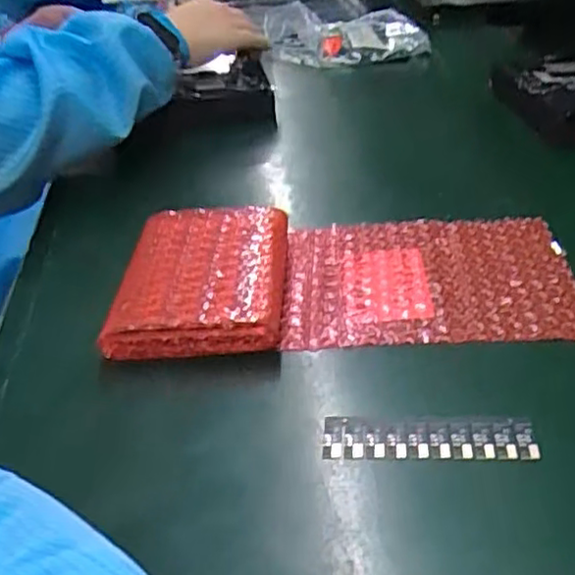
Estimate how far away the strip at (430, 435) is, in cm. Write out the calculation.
Endpoints: (322, 436), (536, 440)
Real span ~ 10.2 cm
Apparent span = sqrt((536 - 322)**2 + (440 - 436)**2) = 214 px
Focal length ~ 670 px
Depth = focal length * real span / apparent span = 670 * 10.2 / 214 = 31.9 cm
